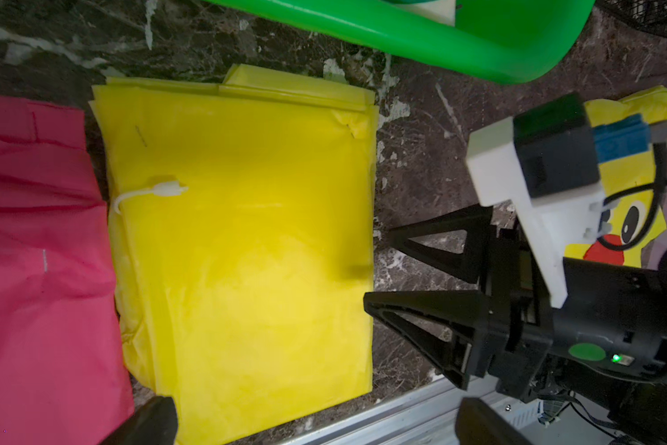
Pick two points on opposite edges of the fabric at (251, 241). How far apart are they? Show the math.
True span ≈ 24.1 cm
Edges: (230, 72), (274, 425)
Span in the image = √((274 − 230)² + (425 − 72)²) = 356 px
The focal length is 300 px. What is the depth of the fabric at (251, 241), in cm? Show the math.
Distance = focal length × true span / span in the image = 300 × 24.1 / 356 = 20.3 cm
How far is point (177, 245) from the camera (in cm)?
18.2
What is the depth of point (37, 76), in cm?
15.2
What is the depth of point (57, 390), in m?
0.155
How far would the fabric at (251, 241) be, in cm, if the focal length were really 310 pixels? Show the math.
Distance = focal length × true span / span in the image = 310 × 24.1 / 356 = 21.0 cm
